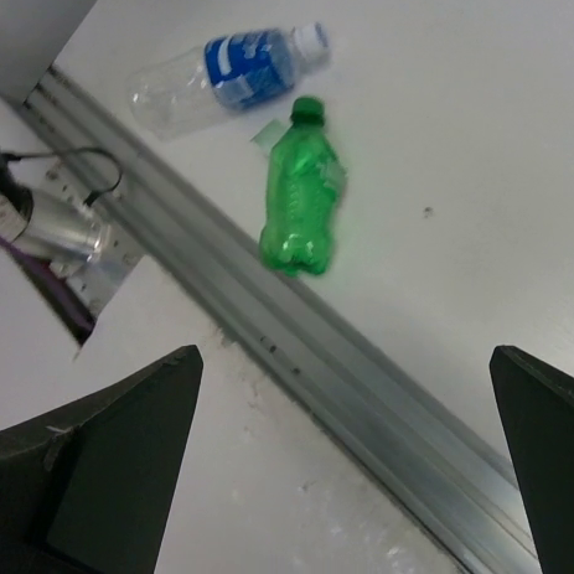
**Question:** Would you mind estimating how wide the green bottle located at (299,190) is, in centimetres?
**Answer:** 6.7 centimetres

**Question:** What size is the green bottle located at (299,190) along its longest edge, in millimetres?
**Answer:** 158 millimetres

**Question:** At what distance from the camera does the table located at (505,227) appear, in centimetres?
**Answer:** 38.1 centimetres

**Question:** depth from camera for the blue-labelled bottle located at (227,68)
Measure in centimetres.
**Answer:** 44.5 centimetres

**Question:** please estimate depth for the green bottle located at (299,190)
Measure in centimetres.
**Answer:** 40.2 centimetres

